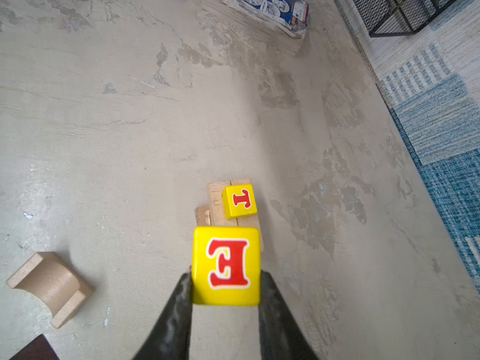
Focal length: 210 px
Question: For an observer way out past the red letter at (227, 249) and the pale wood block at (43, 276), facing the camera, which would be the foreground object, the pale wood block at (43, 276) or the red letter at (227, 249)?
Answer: The pale wood block

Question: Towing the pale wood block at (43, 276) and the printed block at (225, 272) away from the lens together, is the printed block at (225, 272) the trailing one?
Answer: Yes

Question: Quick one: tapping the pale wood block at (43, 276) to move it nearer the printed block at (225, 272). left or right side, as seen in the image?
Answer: Left

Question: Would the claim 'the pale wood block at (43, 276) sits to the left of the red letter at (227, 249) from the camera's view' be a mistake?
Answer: No

